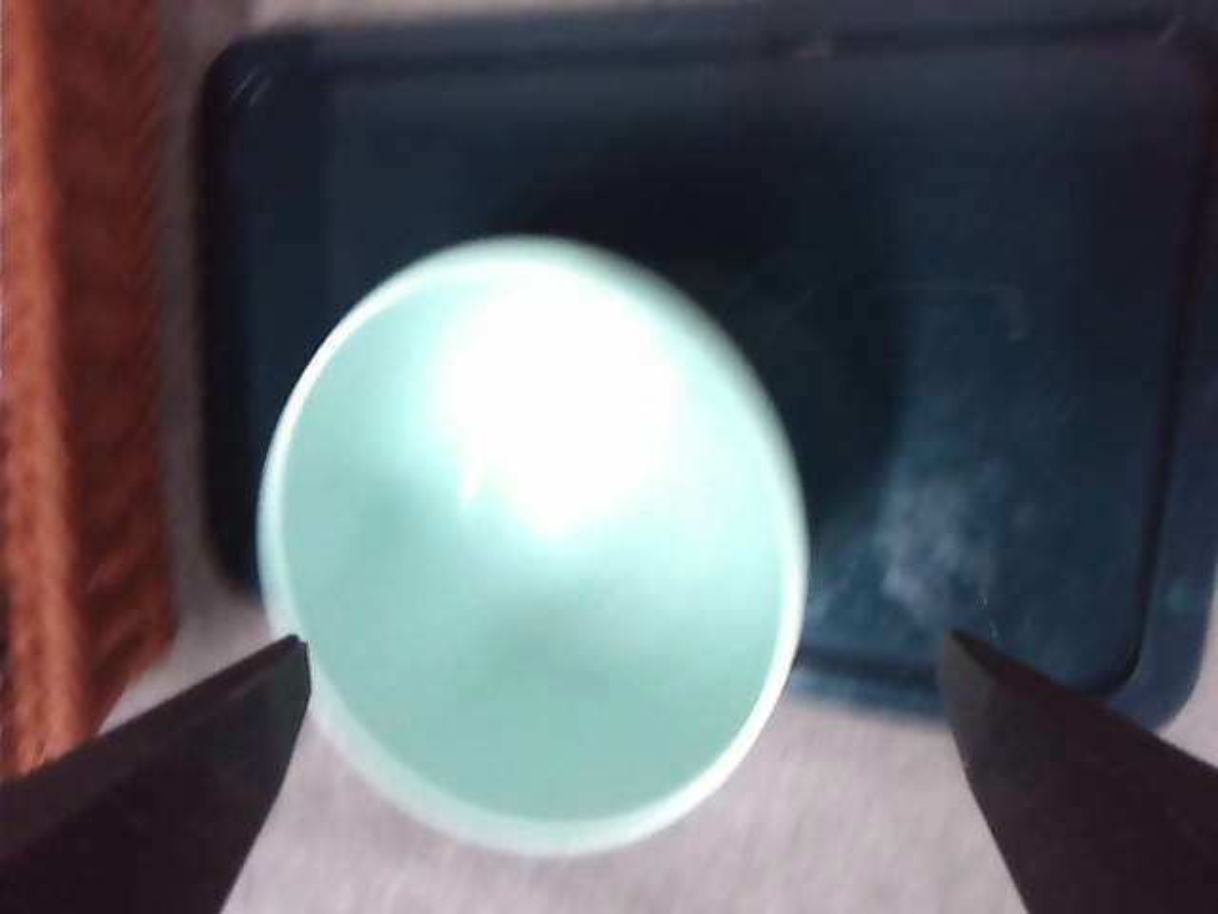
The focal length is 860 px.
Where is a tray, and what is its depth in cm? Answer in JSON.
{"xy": [990, 381], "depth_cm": 19.2}
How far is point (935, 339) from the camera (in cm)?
19.5
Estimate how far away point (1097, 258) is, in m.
0.182
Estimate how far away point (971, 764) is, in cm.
11.3
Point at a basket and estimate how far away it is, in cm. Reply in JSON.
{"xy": [77, 381], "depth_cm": 21.9}
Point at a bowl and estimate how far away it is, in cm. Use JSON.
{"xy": [535, 553], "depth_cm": 23.6}
